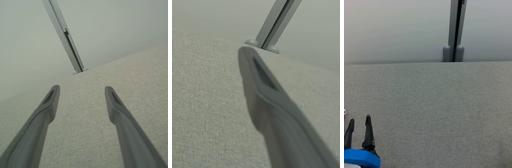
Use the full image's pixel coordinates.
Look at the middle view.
1. depth from camera for pixel x=275, y=41
80.6 cm
2. farther from camera: pixel x=295, y=159 than pixel x=236, y=138?
no
3. I'd like the distance from the camera to pixel x=278, y=138.
7.6 cm
